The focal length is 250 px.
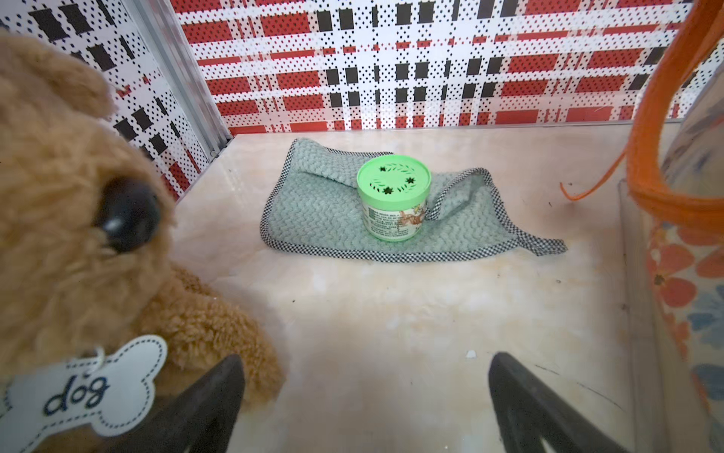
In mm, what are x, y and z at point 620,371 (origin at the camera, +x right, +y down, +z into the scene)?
(166, 90, 165)

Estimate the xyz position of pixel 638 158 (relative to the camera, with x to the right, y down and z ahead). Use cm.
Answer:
(15.1, -3.4, 14.1)

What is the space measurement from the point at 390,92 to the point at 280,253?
0.311m

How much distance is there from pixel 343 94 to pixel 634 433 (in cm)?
46.0

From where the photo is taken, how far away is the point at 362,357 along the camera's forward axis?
0.599 feet

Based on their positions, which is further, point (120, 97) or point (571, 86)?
point (571, 86)

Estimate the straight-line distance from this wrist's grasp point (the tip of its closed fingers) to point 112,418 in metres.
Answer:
0.106

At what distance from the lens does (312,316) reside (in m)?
0.206

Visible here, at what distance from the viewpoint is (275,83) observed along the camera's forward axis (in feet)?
1.353

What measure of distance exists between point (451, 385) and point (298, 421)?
10.0cm

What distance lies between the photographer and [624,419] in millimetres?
148

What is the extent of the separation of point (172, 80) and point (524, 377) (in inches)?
19.26

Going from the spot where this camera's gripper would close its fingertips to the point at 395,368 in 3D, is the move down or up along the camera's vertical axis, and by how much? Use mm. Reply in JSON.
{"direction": "down", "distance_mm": 43}

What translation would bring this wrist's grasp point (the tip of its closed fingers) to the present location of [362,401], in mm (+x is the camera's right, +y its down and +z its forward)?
(-3, 57, 69)

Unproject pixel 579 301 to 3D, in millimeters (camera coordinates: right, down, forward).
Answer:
(166, 57, 198)

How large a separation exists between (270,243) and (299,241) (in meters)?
0.032

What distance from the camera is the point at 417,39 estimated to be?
0.369 metres

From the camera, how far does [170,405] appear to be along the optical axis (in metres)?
0.070

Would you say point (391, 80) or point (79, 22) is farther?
point (391, 80)

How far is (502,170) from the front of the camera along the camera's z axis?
318mm

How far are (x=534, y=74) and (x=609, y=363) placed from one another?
39.3cm

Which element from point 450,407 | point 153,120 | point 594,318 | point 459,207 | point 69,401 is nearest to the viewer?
point 69,401

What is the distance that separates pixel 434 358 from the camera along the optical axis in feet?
0.586

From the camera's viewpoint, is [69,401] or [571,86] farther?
[571,86]

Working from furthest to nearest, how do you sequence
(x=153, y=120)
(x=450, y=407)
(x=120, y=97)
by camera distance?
(x=153, y=120) > (x=120, y=97) > (x=450, y=407)

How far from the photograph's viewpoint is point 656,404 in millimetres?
152

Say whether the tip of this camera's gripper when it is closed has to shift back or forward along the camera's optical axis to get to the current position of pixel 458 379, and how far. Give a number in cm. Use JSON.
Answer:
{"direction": "forward", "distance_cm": 7.4}
